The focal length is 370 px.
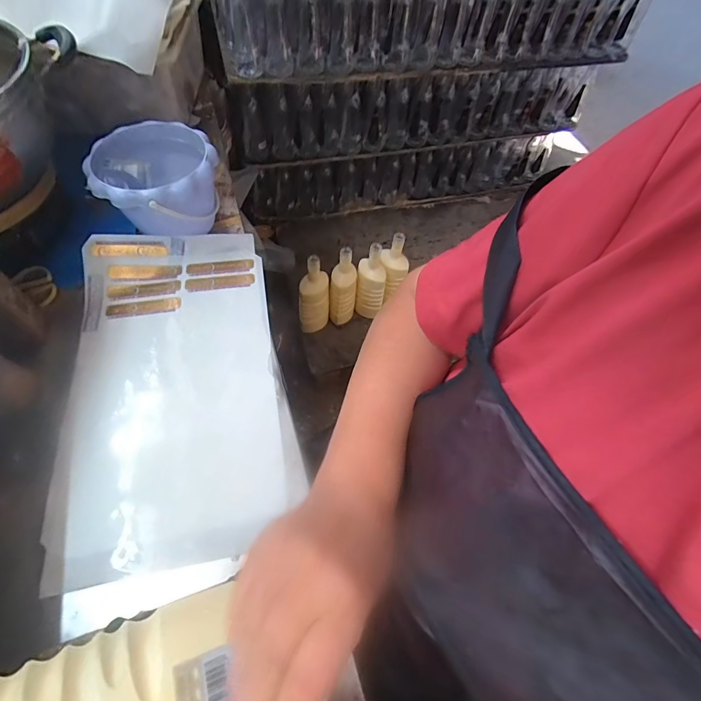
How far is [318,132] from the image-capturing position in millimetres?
1109

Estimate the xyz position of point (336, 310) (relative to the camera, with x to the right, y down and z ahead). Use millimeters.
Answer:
(-39, -115, 1055)

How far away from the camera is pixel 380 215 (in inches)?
55.28

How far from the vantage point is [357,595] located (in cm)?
18.6

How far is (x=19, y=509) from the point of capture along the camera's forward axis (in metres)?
0.37

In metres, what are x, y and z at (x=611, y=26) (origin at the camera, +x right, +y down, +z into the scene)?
(0.789, -0.980, 1.105)

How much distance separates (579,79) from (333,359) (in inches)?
49.93

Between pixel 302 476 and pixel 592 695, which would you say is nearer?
pixel 592 695

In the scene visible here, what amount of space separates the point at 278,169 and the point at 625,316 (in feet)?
4.01

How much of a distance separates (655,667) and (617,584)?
3.3 cm

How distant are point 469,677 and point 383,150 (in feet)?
4.36

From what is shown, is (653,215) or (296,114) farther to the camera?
(296,114)

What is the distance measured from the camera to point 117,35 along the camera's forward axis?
47.1cm

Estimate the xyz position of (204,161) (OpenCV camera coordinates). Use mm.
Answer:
(-181, -235, 455)

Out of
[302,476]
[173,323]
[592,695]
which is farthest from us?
[173,323]

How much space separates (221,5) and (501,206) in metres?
1.13

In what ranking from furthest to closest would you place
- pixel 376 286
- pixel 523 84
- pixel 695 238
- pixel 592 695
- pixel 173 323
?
pixel 523 84 > pixel 376 286 > pixel 173 323 > pixel 592 695 > pixel 695 238

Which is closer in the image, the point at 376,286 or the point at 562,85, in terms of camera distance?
the point at 376,286

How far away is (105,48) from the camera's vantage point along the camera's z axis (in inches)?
18.34

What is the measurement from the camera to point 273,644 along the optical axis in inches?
7.17

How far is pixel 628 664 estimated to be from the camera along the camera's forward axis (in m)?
0.17

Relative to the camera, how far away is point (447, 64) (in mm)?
1031

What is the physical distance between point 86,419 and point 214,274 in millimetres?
238
